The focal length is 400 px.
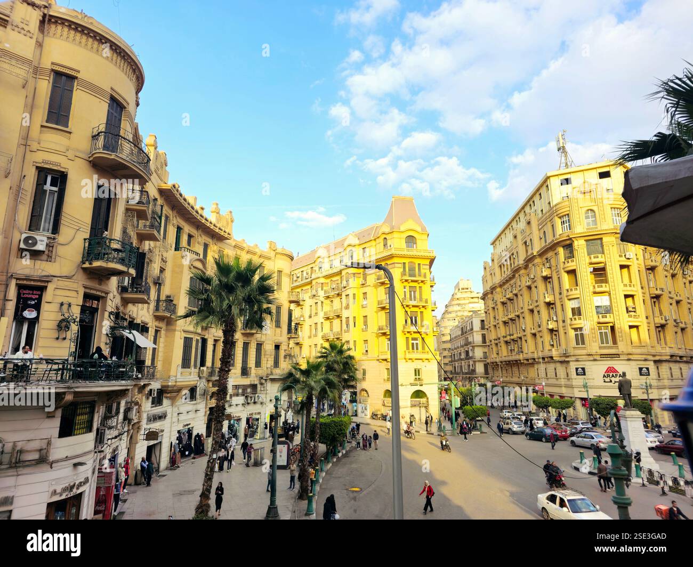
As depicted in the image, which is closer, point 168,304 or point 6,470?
point 6,470

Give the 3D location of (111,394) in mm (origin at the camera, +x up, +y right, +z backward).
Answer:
(-4133, -8732, -14789)

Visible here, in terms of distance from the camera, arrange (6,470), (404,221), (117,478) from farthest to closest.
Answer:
(404,221) > (117,478) > (6,470)

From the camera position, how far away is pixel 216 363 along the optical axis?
33.5m

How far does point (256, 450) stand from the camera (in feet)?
93.2

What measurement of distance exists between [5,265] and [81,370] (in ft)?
15.1

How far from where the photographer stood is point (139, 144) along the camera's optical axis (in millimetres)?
19000

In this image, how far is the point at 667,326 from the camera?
49.2 metres

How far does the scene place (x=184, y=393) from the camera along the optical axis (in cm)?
2828

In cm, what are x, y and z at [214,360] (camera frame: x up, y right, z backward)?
(-639, -1099, -3300)

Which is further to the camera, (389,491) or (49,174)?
(389,491)

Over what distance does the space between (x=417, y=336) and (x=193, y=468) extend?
1330 inches

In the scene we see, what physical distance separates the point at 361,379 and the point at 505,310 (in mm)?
31506

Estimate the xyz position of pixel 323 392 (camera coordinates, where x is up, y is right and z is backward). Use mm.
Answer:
(-6570, -1365, -23969)

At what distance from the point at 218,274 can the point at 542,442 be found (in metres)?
33.0

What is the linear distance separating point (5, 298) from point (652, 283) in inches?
2408

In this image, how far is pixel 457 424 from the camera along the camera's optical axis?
4747 cm

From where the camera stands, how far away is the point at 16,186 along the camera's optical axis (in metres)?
13.9

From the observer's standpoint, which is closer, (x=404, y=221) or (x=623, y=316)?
(x=623, y=316)

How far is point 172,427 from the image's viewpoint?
87.1ft

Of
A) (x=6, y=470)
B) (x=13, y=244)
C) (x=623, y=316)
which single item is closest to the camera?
(x=6, y=470)

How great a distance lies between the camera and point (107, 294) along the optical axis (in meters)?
16.1

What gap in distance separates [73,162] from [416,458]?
91.0 feet
